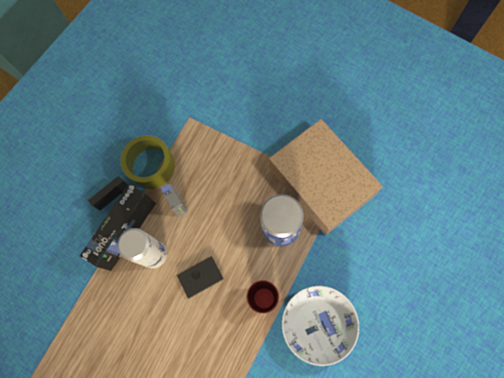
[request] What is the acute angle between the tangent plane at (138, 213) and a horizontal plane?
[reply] around 90°
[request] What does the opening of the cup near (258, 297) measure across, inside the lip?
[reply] around 50 mm
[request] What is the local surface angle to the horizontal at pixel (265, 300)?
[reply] around 0°
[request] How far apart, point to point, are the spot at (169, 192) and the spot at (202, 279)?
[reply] around 172 mm
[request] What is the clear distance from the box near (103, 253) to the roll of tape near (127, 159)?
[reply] around 13 mm
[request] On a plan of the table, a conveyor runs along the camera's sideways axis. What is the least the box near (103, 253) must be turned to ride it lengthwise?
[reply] around 59°
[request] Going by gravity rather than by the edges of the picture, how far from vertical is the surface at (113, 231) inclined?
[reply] around 89°
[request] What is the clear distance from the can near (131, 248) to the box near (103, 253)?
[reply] around 26 mm
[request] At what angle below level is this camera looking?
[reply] around 74°
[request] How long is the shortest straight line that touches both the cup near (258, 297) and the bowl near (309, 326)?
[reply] around 17 mm
